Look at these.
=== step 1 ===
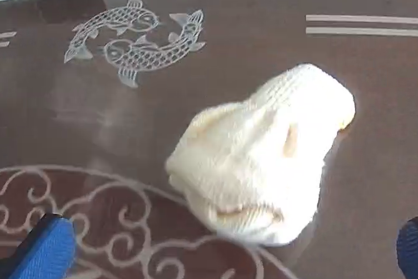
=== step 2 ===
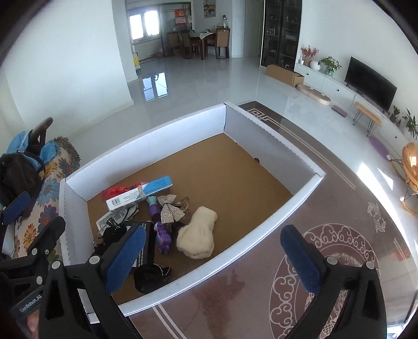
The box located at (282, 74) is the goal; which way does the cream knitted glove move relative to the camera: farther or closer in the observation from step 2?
farther

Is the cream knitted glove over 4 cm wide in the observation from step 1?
yes

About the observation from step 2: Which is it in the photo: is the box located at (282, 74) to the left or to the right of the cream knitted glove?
right

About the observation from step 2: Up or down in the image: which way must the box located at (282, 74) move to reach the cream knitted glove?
down

